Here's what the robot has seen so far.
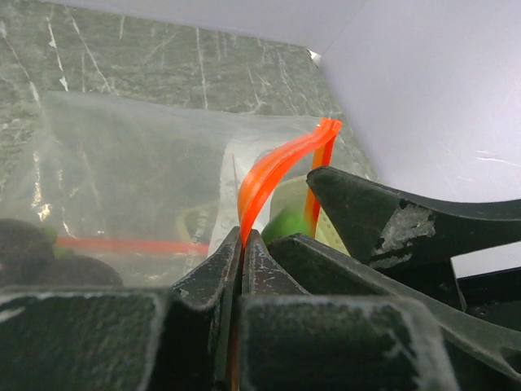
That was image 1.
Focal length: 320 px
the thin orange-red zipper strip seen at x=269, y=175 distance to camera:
0.13m
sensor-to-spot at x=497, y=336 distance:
0.10m
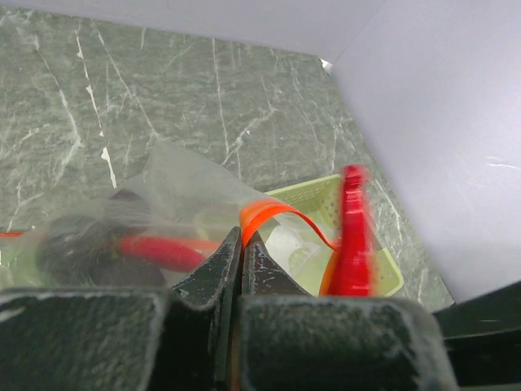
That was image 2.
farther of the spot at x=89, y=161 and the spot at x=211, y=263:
the spot at x=89, y=161
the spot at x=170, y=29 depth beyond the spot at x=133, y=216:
0.21m
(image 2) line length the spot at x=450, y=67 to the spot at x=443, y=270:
0.45m
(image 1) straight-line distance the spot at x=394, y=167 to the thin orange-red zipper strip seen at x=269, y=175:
0.71m
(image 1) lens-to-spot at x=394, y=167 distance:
0.76m
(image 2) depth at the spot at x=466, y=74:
0.64m
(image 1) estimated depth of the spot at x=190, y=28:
0.65m
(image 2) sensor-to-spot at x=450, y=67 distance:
0.66m
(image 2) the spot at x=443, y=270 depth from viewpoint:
0.73m
